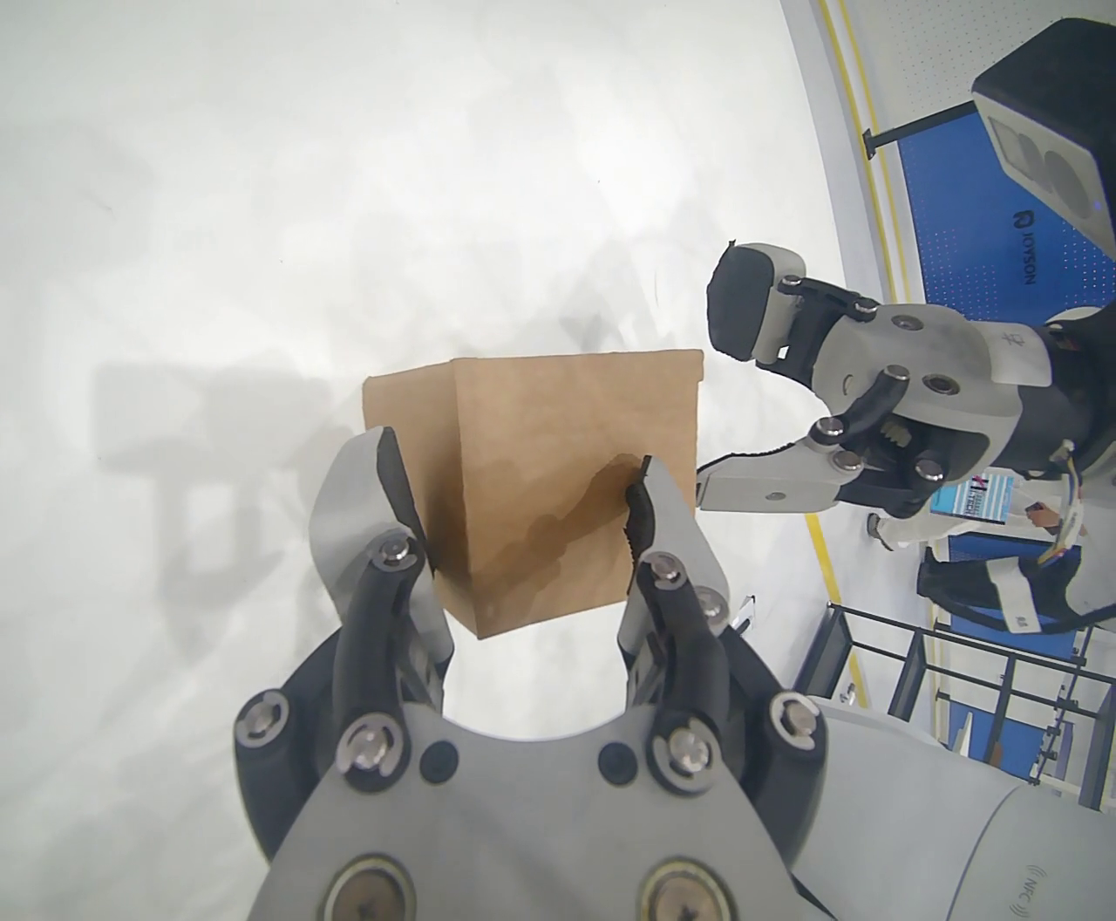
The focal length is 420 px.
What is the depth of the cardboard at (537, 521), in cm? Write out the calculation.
Real span: about 7.7 cm
Edge pixels: (531, 358), (541, 620)
Span in pixels = sqrt((541 - 531)^2 + (620 - 358)^2) = 262 px
Depth = focal length * real span / span in pixels = 420 * 7.7 / 262 = 12.3 cm
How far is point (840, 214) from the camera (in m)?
1.94
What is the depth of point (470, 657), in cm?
21.1
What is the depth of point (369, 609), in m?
0.08
